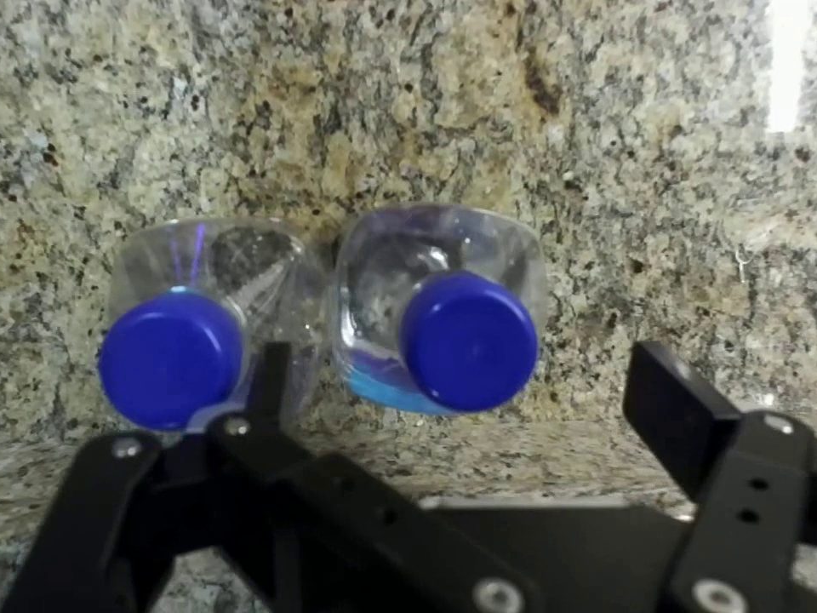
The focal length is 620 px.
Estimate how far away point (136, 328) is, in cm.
13.6
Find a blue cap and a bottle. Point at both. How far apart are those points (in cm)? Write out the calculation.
Blue cap: at (171, 346), depth: about 13.7 cm
Bottle: at (459, 307), depth: about 16.0 cm
Offset in the image plane: about 6.8 cm
Depth offset = 16.0 - 13.7 = 2.3 cm
Total distance = sqrt(offset in the image plane^2 + depth offset^2) = sqrt(6.8^2 + 2.3^2) = 7.2 cm
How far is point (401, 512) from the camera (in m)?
0.087
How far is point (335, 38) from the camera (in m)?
0.296
